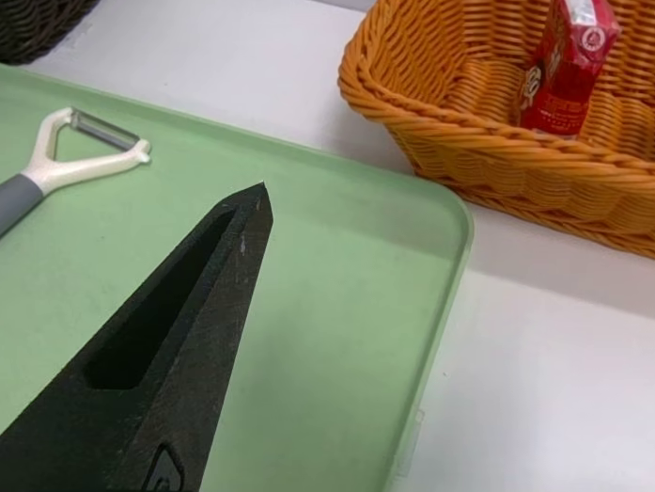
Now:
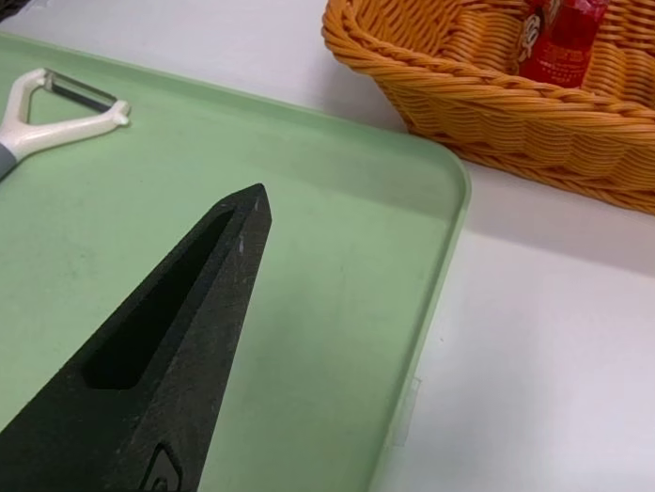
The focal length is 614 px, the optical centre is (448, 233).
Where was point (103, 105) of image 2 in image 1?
[126, 144]
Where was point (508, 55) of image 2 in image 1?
[511, 102]
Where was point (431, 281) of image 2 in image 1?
[435, 317]
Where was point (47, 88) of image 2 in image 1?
[73, 127]
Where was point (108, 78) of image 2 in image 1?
[131, 118]
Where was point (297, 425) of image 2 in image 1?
[305, 454]
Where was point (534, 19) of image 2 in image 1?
[535, 70]
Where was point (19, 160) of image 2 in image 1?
[45, 195]
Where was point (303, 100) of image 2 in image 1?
[316, 142]
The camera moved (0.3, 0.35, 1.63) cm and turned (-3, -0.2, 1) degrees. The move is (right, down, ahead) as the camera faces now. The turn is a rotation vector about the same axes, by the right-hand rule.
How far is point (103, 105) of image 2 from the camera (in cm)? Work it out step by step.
Same point in image 1: (126, 144)
Lens distortion: small
Corrected for the turn = (126, 144) rotated by (3, 0.2, -1) degrees = (124, 117)
Parallax in x = 124 − 103 = 21 px
Pixels from centre = 124 − 448 = -324 px
Depth = (focal length × move right − pixels from centre × move ahead) / parallax = (614 × 0.3 − (-324) × 1.63) / 21 = (184.2 − (-528.12)) / 21 = 712.32 / 21 = 33.9 cm
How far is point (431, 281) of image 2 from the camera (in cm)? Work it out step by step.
Same point in image 1: (435, 317)
Lens distortion: small
Corrected for the turn = (435, 317) rotated by (3, 0.2, -1) degrees = (438, 285)
Parallax in x = 438 − 431 = 7 px, too small to triangulate
Depth by eye ≈ 29.8 cm
